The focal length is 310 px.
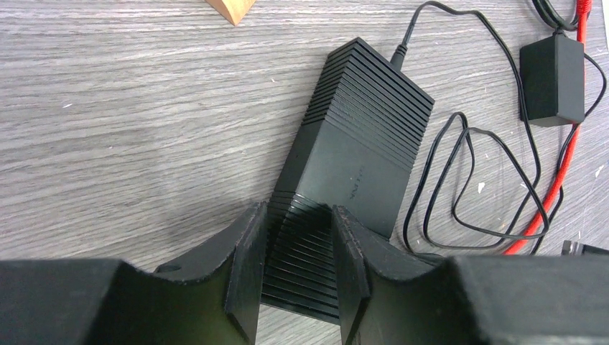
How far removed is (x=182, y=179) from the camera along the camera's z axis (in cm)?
14.3

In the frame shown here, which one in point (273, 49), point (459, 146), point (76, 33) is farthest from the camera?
point (459, 146)

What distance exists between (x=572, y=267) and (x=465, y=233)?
23.2 cm

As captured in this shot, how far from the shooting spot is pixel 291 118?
171 mm

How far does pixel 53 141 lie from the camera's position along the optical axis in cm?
12.0

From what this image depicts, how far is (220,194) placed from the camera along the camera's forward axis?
15.1cm

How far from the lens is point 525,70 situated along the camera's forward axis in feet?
0.92

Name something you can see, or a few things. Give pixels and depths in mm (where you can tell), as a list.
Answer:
- black power brick [551,80]: 260 mm
- switch [352,158]: 156 mm
- red cable [560,180]

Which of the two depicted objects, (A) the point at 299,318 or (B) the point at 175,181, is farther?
(A) the point at 299,318

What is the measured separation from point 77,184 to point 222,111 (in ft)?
0.22

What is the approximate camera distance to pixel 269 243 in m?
0.14

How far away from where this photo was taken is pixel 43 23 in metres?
0.12

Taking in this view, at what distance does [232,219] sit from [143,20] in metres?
0.10

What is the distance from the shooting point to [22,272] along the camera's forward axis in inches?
1.29

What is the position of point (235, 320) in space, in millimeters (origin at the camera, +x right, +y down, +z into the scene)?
(-18, 38, 80)

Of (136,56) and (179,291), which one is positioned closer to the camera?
(179,291)

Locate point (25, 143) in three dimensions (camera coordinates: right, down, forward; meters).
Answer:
(-0.106, -0.012, 0.116)

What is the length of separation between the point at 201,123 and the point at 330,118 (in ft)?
0.20
